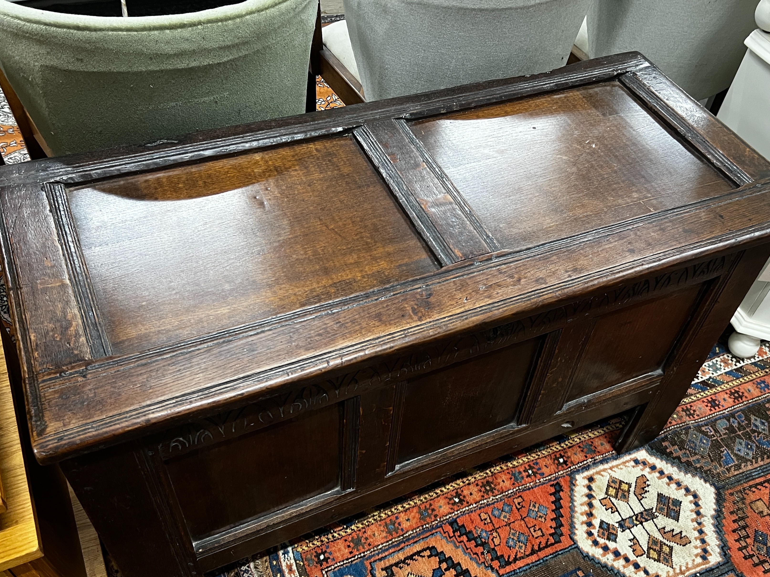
the panelled chest lid camera range:
4.6 feet
distance between the spot at [403, 4] and the panelled chest lid at [352, 238]:
1.7 feet
farther item, the spot at [258, 454] vs the spot at [403, 4]:
the spot at [403, 4]
the spot at [683, 524] camera distance:
6.3 feet
depth reading for the spot at [556, 280]:
4.5 feet
